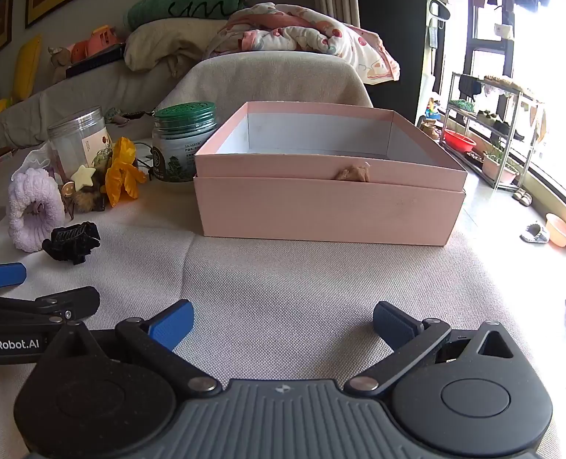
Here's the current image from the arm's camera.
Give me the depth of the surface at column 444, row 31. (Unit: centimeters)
around 211 centimeters

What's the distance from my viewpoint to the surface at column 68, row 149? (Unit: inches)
around 9 inches

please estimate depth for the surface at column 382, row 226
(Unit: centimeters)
around 19 centimeters

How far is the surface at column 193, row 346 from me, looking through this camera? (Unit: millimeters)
around 133 millimeters

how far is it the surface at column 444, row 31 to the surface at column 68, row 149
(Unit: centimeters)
around 357 centimeters

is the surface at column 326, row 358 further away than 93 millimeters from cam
yep

